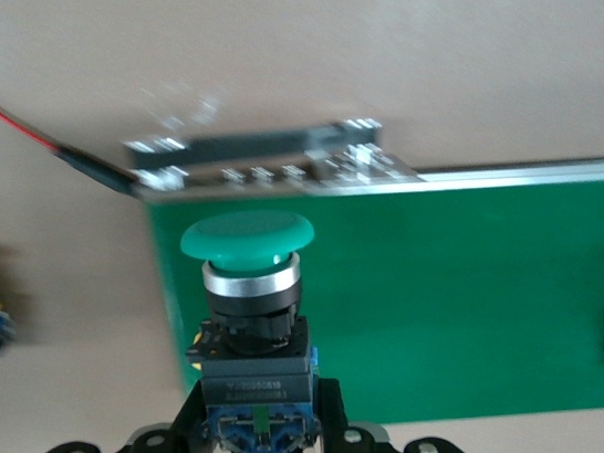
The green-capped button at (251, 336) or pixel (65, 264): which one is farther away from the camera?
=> pixel (65, 264)
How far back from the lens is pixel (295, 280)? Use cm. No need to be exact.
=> 13
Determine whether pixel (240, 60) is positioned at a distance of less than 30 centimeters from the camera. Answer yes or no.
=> Yes
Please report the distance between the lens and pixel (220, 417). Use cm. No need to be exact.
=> 13
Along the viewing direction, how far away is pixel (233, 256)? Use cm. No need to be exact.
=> 12
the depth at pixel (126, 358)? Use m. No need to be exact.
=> 0.31
